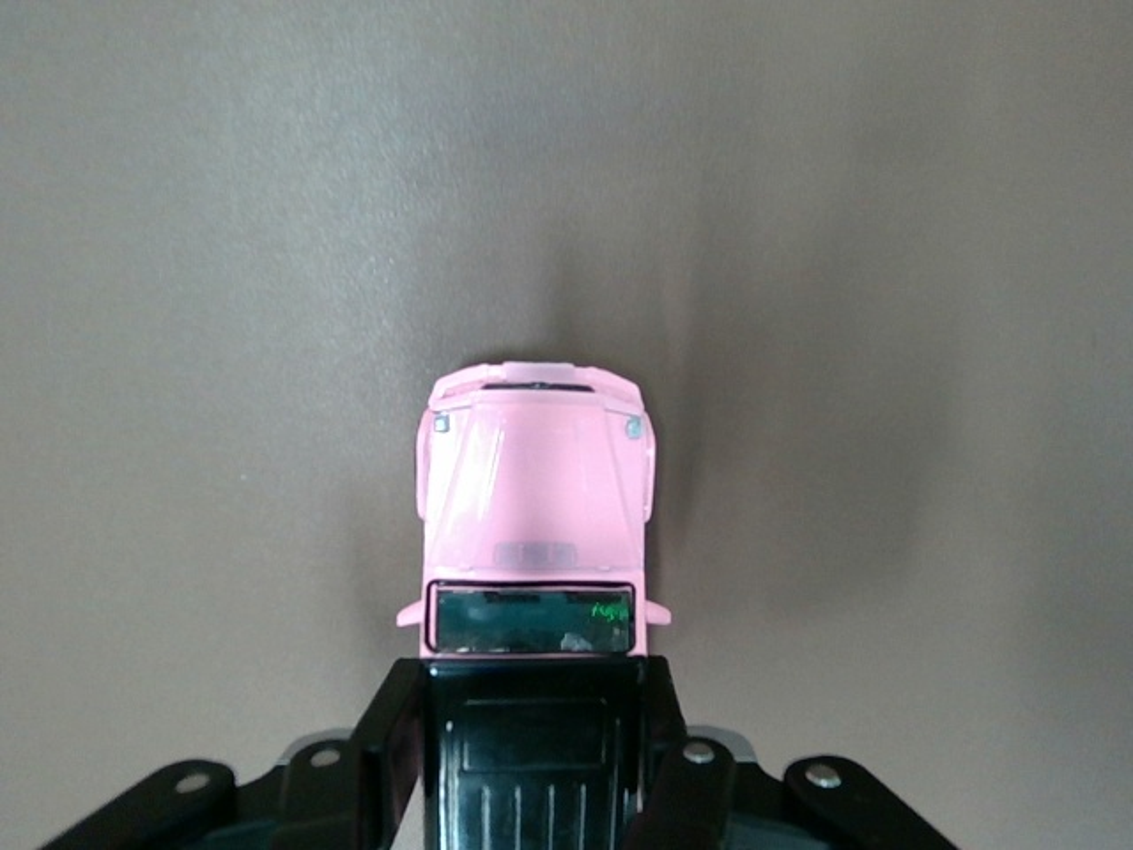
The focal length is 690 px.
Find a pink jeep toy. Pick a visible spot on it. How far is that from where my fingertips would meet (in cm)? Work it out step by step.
Where the fingertips would meet: at (529, 692), depth ≈ 16.4 cm
Pink jeep toy: at (537, 452), depth ≈ 13.7 cm
Ahead = object depth - fingertip depth = 13.7 - 16.4 = -2.7 cm
Right of the fingertips ≈ 0.3 cm
Down from the fingertips ≈ -5.8 cm
Straight-line distance = √(ahead² + right² + down²) = √((-2.7)² + 0.3² + (-5.8)²) = 6.4 cm
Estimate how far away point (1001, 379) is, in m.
0.168
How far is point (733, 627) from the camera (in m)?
0.180
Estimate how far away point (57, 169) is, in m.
0.148
